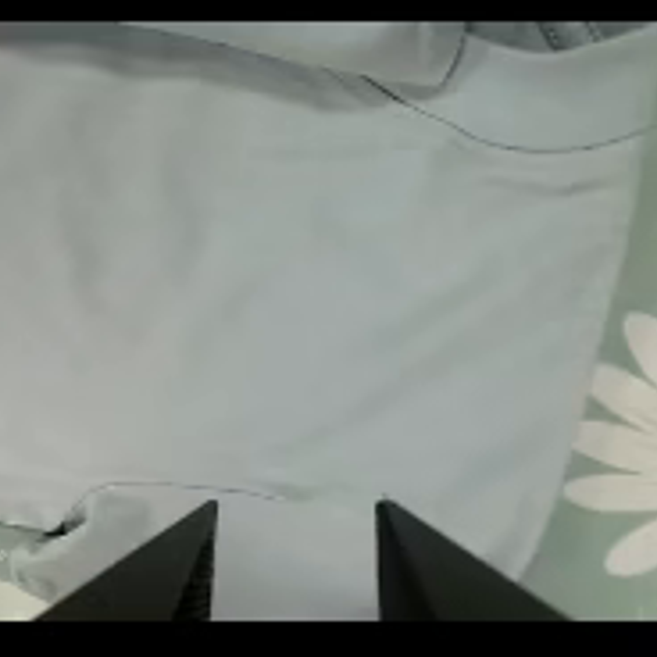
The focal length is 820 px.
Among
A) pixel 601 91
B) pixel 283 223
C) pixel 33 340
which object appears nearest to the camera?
pixel 601 91

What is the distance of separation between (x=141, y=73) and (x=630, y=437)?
19.5cm

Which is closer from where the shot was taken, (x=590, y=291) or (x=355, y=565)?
(x=590, y=291)

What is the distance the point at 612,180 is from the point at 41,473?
0.949 feet

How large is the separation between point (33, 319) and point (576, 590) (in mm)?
240

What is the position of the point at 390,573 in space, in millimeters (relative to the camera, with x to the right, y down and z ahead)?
(14, 53, 177)

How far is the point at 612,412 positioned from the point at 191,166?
6.21 inches

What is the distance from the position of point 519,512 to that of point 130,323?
0.535 feet

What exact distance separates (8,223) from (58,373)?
2.67 inches

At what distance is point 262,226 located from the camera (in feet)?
0.91

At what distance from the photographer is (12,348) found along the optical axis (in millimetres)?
360

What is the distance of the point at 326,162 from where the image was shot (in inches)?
10.16

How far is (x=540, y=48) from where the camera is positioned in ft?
0.72

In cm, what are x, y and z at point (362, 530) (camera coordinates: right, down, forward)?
(1.3, 7.7, 31.2)

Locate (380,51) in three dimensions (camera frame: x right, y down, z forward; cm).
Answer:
(1.5, -7.8, 23.7)

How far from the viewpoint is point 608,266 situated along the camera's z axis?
9.15 inches

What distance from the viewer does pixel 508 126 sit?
9.05 inches

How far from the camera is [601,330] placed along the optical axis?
0.24 meters

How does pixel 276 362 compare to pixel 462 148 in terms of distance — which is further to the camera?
pixel 276 362

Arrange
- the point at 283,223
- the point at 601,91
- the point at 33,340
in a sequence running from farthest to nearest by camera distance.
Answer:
the point at 33,340, the point at 283,223, the point at 601,91

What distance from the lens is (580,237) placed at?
233 mm

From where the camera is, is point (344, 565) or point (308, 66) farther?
point (344, 565)

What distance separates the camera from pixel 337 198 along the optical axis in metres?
0.26
